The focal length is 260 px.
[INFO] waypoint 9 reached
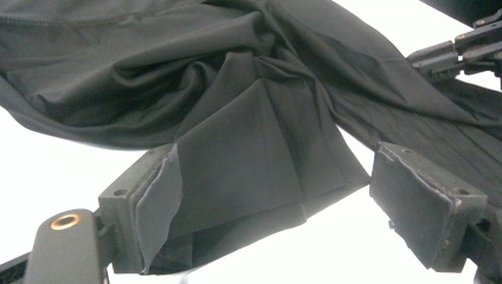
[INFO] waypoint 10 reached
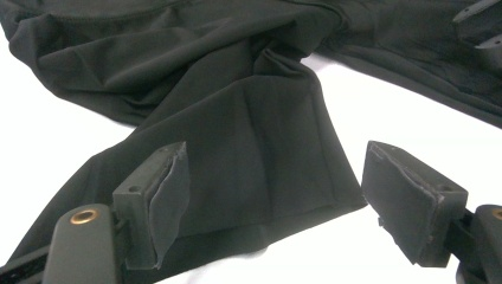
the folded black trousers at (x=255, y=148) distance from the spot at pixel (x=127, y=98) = 0.088 m
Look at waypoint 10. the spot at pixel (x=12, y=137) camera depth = 0.148 m
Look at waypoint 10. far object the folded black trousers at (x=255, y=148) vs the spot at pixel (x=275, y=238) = the folded black trousers at (x=255, y=148)
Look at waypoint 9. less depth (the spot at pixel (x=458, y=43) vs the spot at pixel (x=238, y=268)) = the spot at pixel (x=238, y=268)
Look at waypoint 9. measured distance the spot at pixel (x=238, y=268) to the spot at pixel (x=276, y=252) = 0.022 m
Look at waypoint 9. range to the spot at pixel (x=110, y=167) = 0.148 m
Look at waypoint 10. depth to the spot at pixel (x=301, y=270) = 0.127 m
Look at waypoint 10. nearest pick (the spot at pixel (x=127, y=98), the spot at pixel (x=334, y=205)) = the spot at pixel (x=334, y=205)
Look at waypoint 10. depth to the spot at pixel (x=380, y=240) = 0.139 m
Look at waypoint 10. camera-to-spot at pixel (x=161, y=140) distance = 0.139 m
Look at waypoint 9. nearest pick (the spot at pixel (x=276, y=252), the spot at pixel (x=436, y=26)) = the spot at pixel (x=276, y=252)
